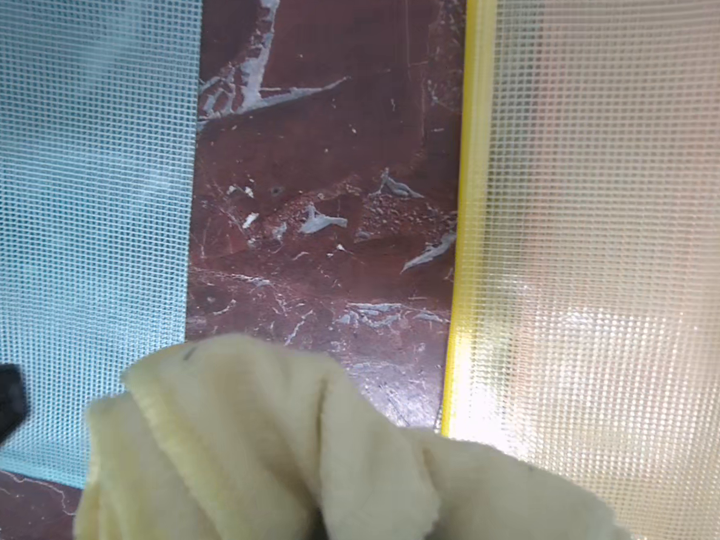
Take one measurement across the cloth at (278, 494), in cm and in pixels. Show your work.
Real size ≈ 10.8 cm
Edge pixels: (83, 494), (592, 494)
Size in the image = 592 - 83 = 509 px
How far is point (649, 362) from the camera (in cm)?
20.6
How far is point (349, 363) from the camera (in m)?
0.231
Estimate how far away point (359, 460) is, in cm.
7.7
